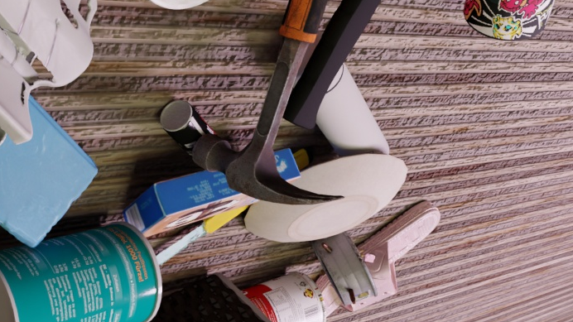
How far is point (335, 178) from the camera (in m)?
0.83
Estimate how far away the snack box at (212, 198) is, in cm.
72.1
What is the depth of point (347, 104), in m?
0.72
